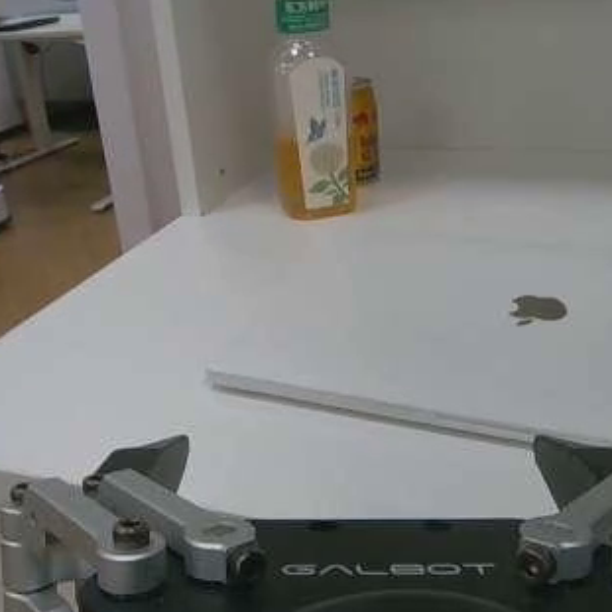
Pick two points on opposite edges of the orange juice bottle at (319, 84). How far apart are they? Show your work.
Physical size ~ 5.6 cm
Edges: (273, 87), (346, 83)
Apparent size = sqrt((346 - 273)**2 + (87 - 83)**2) = 73 px
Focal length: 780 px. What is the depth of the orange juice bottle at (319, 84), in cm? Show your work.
Distance from the camera = focal length * physical size / apparent size = 780 * 5.6 / 73 = 59.8 cm
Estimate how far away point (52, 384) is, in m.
0.414
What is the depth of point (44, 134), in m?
4.215
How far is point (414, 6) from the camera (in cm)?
76.9
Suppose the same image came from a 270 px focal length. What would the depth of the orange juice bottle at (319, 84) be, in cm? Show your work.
Distance from the camera = focal length * physical size / apparent size = 270 * 5.6 / 73 = 20.7 cm
